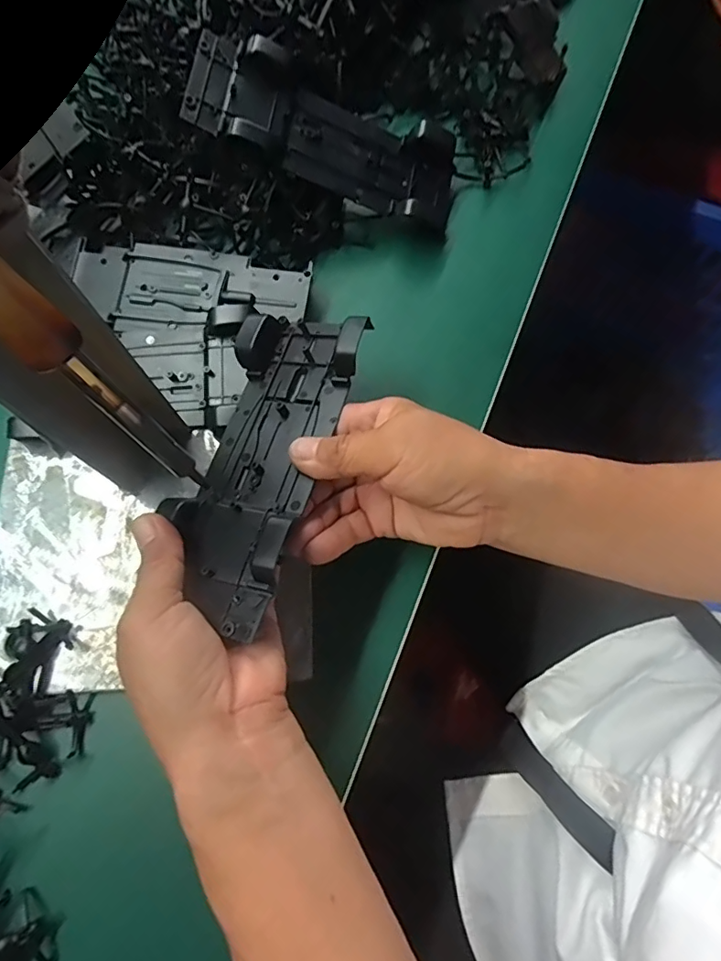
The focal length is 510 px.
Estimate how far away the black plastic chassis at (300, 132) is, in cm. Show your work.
Edges: (191, 64), (452, 195)
True span ≈ 20.4 cm
Apparent span = √((452 - 191)² + (195 - 64)²) = 292 px
Distance = focal length × true span / apparent span = 510 × 20.4 / 292 = 35.6 cm
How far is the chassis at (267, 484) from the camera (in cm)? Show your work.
Edges: (350, 316), (228, 642)
True span ≈ 18.6 cm
Apparent span = √((350 - 228)² + (642 - 316)²) = 348 px
Distance = focal length × true span / apparent span = 510 × 18.6 / 348 = 27.3 cm
